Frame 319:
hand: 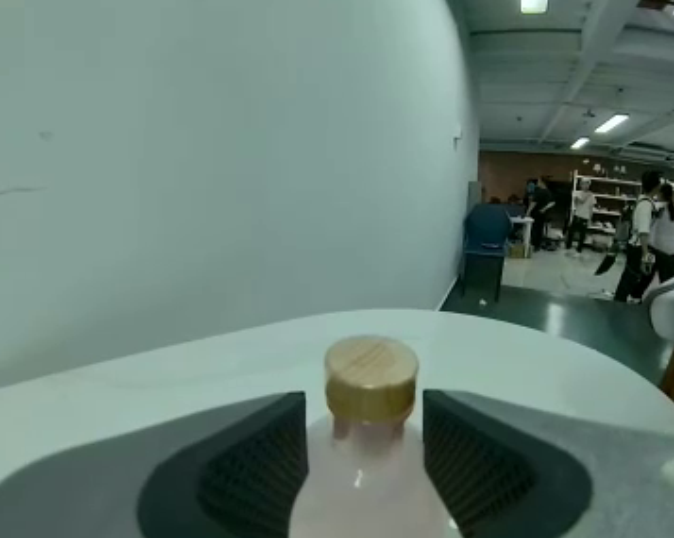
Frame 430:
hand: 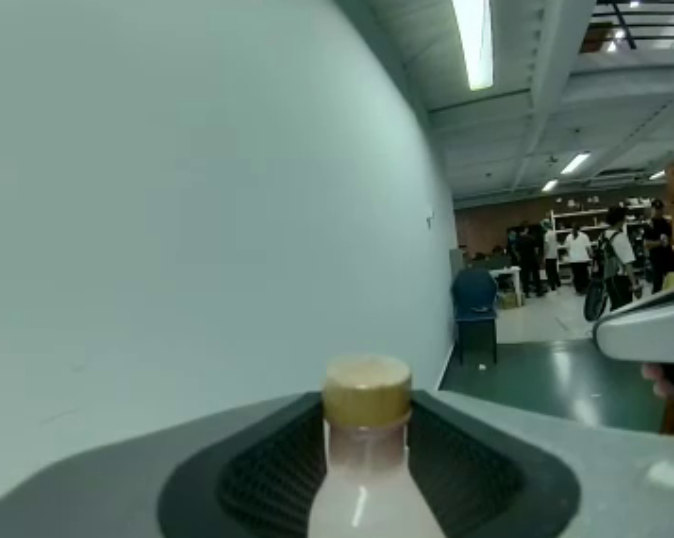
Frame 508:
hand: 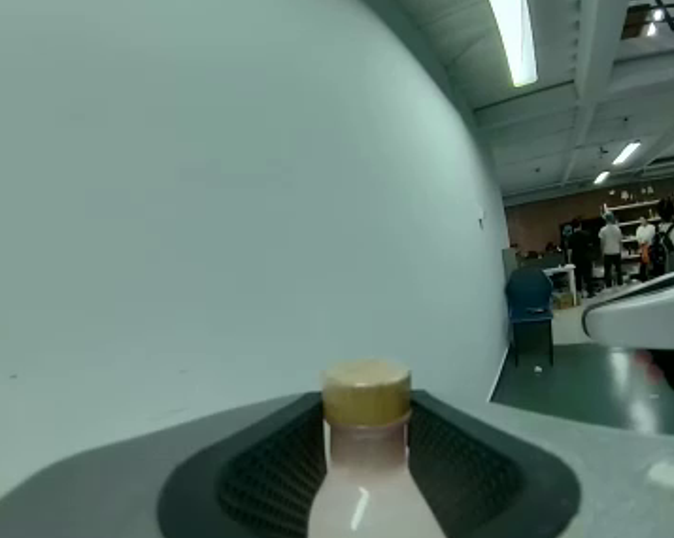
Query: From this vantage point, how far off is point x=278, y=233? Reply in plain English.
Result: Roughly 1.6ft.
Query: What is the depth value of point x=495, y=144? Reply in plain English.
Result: 10.1ft from the camera.
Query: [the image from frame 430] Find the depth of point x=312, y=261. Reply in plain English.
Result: Its depth is about 2.3ft.
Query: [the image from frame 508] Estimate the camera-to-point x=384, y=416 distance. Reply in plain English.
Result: Close to 0.3ft.
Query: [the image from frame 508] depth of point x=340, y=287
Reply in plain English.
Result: I'd say 2.0ft.
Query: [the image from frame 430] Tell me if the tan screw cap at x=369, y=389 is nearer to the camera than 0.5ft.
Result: Yes.
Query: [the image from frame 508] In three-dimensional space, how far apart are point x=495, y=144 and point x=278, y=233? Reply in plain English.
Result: That's roughly 11.9ft.
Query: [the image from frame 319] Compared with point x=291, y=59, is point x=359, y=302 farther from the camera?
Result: Yes.
